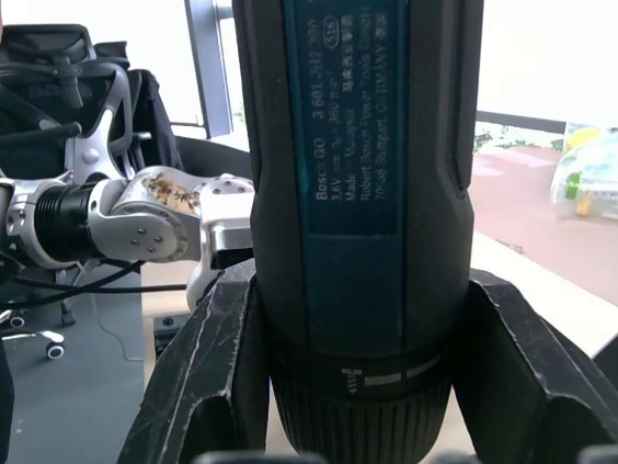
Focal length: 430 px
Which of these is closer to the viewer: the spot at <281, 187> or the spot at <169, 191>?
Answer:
the spot at <281, 187>
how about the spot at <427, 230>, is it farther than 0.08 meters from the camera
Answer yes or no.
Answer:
no
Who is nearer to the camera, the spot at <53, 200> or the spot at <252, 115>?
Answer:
the spot at <252, 115>
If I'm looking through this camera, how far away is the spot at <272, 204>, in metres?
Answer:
around 0.064 meters
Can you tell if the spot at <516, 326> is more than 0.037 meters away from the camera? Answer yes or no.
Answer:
yes
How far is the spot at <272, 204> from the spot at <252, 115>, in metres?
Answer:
around 0.013 meters
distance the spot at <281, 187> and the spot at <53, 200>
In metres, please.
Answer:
around 0.303 meters
